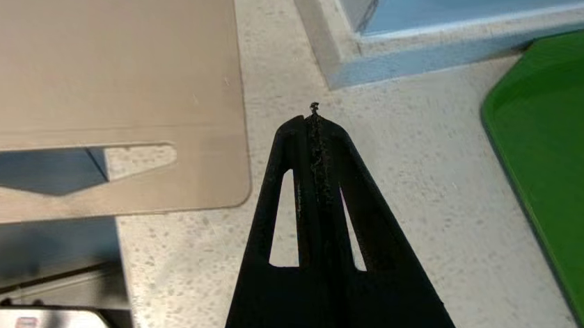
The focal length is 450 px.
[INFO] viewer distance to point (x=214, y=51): 33.4 cm
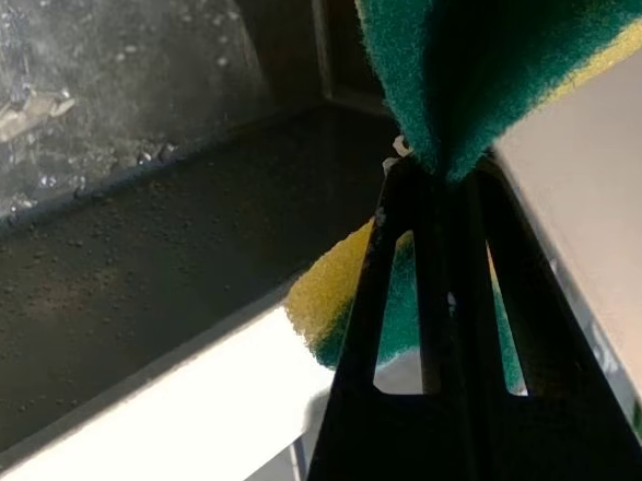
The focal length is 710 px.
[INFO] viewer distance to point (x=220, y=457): 40.2 cm
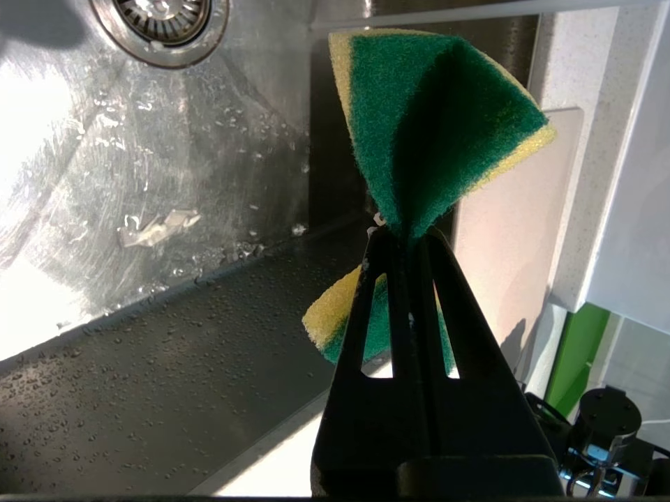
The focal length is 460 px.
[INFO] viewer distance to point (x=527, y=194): 45.8 cm
